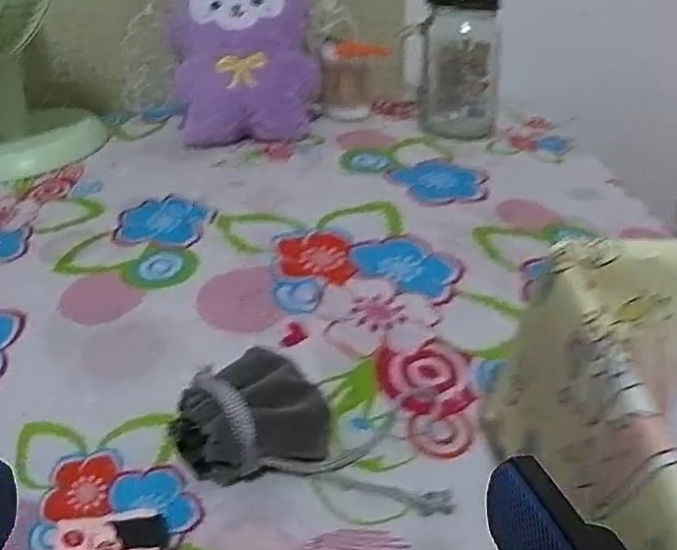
Question: i need the depth for the table seen at (157, 308)
A. 33.9 cm B. 22.2 cm C. 51.9 cm D. 14.5 cm
Answer: A. 33.9 cm

Question: Report the depth value at the surface at (599, 346).
A. 3.6 cm B. 7.7 cm C. 1.7 cm D. 16.1 cm
Answer: D. 16.1 cm

Question: Which one is farther, camera-wise: the surface at (593, 76) or the surface at (269, 379)?
A. the surface at (269, 379) B. the surface at (593, 76)
Answer: B. the surface at (593, 76)

Question: How much distance separates the camera from the surface at (581, 436)?
A. 11.1 cm B. 7.6 cm C. 16.3 cm
Answer: C. 16.3 cm

Question: Checking: how far is the surface at (276, 444) from my camera right now?
A. 49.6 cm B. 22.7 cm
Answer: B. 22.7 cm

Question: What distance separates the surface at (408, 65) from the camera?
A. 13.4 cm B. 39.8 cm C. 23.1 cm D. 68.8 cm
Answer: D. 68.8 cm

